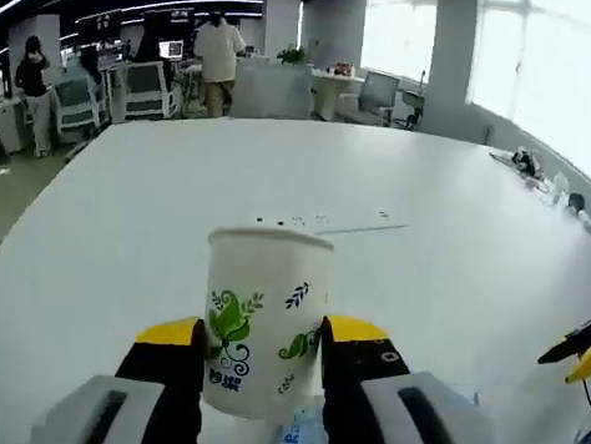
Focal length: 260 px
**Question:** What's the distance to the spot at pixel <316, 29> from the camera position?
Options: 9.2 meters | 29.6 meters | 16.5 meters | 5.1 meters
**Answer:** 5.1 meters

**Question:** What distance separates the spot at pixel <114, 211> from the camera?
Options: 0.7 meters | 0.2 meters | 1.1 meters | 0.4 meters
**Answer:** 0.4 meters

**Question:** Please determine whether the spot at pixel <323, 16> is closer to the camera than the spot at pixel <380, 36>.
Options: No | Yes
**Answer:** No

